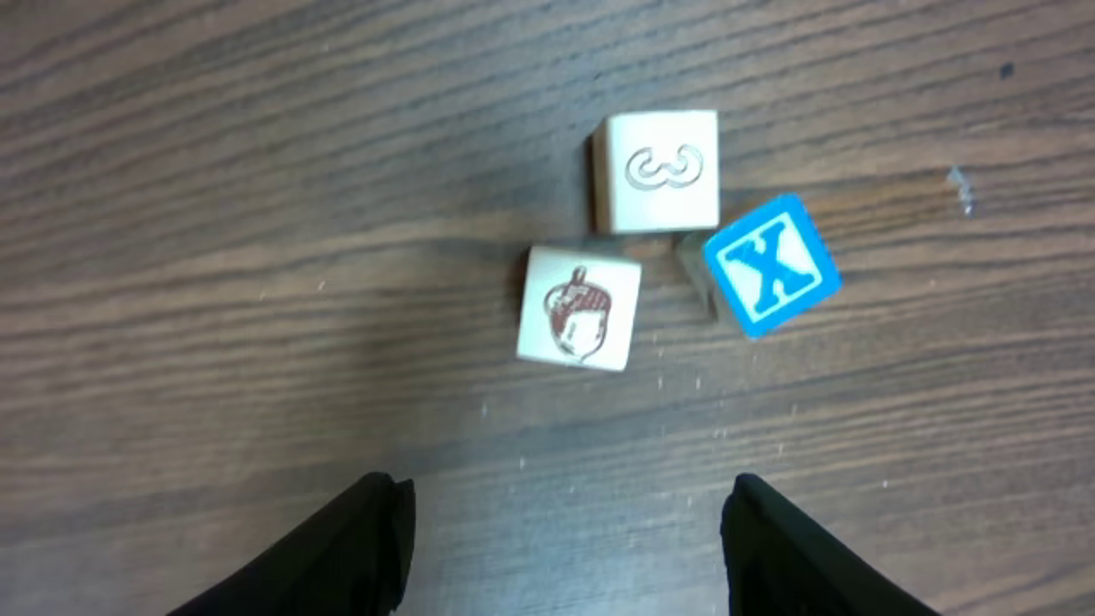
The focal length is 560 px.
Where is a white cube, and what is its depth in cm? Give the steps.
Location: (579, 302)
Opposite edges: (570, 366), (586, 254)
Apparent size = √((586 − 570)² + (366 − 254)²) = 113 px
Physical size ≈ 3.1 cm
Distance from the camera = focal length × physical size / apparent size = 560 × 3.1 / 113 = 15.4 cm
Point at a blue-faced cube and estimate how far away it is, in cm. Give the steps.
Location: (765, 255)
Opposite edges: (722, 293), (820, 237)
Apparent size = √((820 − 722)² + (293 − 237)²) = 113 px
Physical size ≈ 3.0 cm
Distance from the camera = focal length × physical size / apparent size = 560 × 3.0 / 113 = 14.9 cm
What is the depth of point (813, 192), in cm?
17.8
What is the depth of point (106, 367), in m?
0.17
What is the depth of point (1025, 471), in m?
0.20
